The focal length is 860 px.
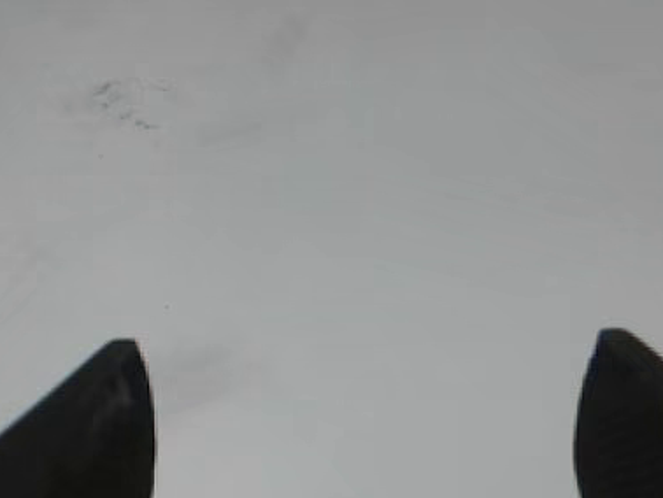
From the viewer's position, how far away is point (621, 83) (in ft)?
1.511

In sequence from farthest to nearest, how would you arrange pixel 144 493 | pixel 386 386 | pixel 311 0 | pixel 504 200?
pixel 311 0, pixel 504 200, pixel 386 386, pixel 144 493

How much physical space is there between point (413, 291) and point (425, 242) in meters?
0.029

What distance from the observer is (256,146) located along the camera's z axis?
1.503ft

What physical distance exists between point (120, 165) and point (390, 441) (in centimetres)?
21.0

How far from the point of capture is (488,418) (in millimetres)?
355

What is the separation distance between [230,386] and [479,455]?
11.0 centimetres

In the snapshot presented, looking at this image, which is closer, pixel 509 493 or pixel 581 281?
pixel 509 493

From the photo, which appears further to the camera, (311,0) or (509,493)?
(311,0)

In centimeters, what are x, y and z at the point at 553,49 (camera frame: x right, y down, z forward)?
(12.6, -11.3, 48.1)

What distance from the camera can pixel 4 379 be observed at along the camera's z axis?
389 mm

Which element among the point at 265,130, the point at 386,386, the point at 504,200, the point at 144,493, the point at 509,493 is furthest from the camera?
the point at 265,130

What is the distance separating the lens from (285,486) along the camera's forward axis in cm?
34.8

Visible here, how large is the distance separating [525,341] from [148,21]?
0.307 meters

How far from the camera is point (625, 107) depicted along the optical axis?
1.474 ft

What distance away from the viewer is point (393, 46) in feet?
1.624

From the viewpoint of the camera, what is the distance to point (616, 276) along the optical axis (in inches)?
15.31

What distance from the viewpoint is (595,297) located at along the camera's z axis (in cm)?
38.4

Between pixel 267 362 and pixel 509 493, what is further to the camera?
pixel 267 362

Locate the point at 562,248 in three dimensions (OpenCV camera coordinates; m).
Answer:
(0.109, 0.000, 0.401)

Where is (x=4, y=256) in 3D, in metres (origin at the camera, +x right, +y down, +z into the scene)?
(-0.159, 0.004, 0.430)

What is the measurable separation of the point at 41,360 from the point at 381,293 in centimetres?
15.4

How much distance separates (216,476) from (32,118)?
0.243m
